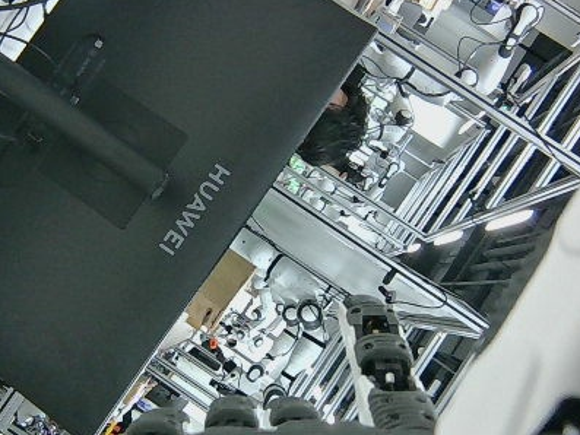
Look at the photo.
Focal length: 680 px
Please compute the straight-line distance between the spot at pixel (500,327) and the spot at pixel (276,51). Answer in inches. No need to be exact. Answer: 26 inches
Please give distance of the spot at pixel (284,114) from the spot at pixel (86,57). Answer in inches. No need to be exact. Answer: 9 inches
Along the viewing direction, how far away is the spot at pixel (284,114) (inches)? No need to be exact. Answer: 29 inches
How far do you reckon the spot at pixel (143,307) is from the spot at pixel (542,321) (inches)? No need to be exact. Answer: 26 inches
